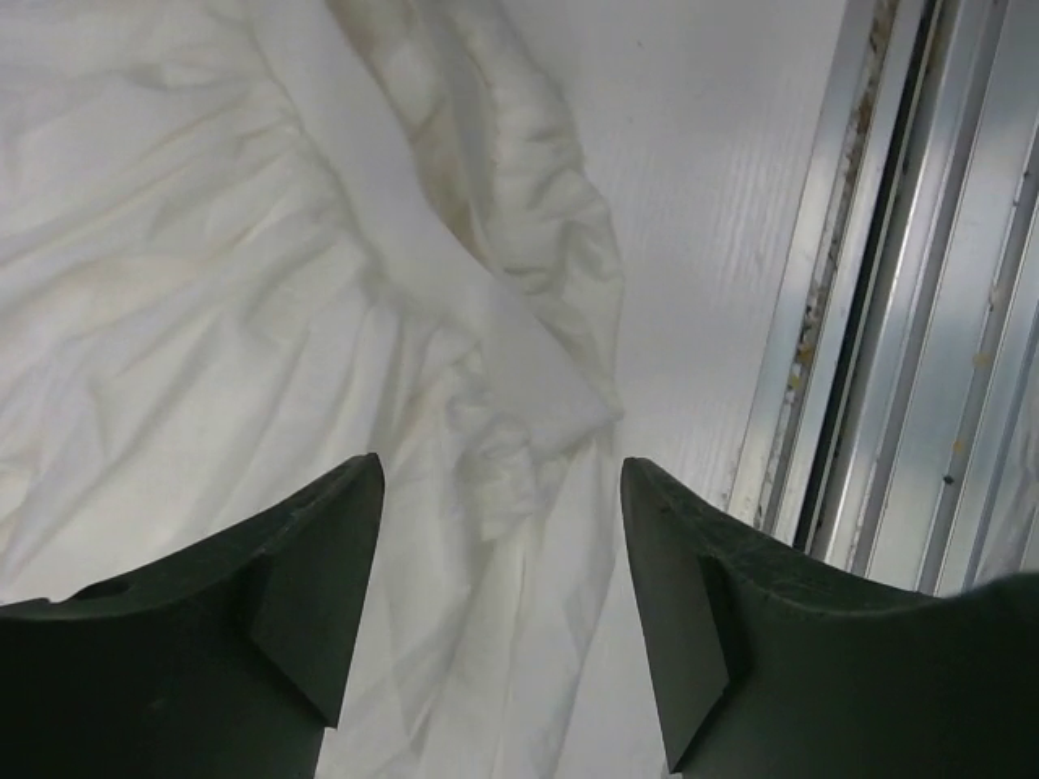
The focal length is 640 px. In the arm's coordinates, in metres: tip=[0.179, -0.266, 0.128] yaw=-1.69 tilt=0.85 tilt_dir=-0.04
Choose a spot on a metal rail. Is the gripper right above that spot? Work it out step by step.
Metal rail: pixel (909, 325)
Going straight down, the gripper lands at: (537, 424)
Gap right in the image ≈ 0.153 m
Gap up in the image ≈ 0.040 m
Image right, in the arm's axes = (cos(yaw), sin(yaw)) = (cos(-1.69), sin(-1.69)) = (-0.119, -0.993)
Image up, in the arm's axes = (-sin(yaw), cos(yaw)) = (0.993, -0.119)
Move = gap right × image right + gap up × image up = 0.153 × (-0.119, -0.993) + 0.040 × (0.993, -0.119) = (0.022, -0.157) m
Target = tip + move = (0.179, -0.266) + (0.022, -0.157) = (0.201, -0.423) m
Length of the move = √(0.022² + (-0.157)²) = 0.159 m
Lined up (within 0.02 m)? 0.159 ≥ 0.02, so no
